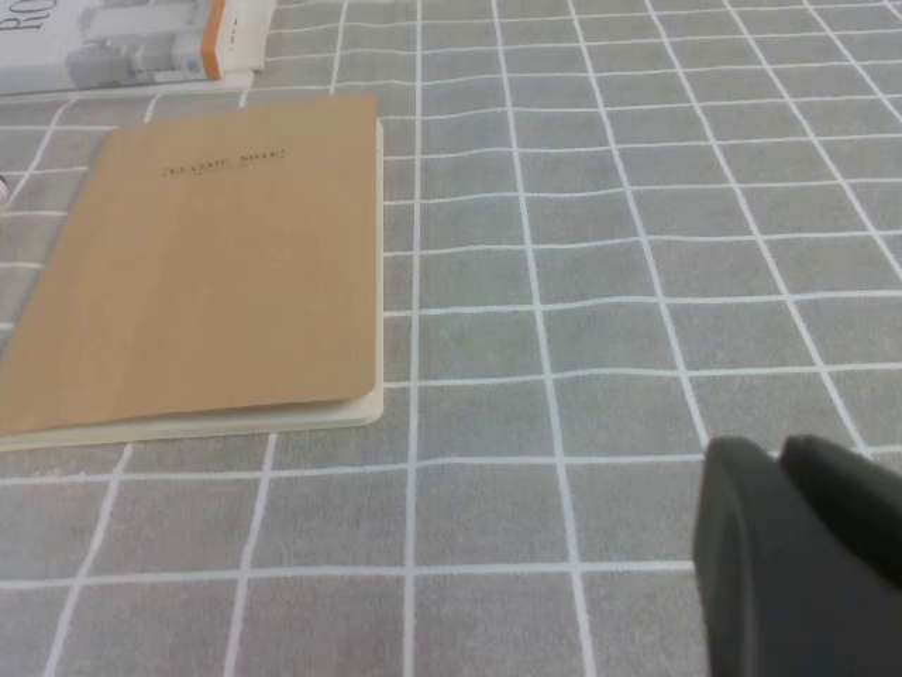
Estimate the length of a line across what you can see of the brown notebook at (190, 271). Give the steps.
True size: about 14.4 cm
Edges: (36, 283), (382, 258)
Apparent size = sqrt((382 - 36)^2 + (283 - 258)^2) = 347 px
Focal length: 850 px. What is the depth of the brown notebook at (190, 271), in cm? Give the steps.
Depth = focal length * true size / apparent size = 850 * 14.4 / 347 = 35.3 cm
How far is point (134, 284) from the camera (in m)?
0.344
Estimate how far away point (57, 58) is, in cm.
48.5
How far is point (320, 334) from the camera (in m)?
0.311
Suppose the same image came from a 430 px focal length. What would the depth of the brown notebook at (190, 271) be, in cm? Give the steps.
Depth = focal length * true size / apparent size = 430 * 14.4 / 347 = 17.8 cm
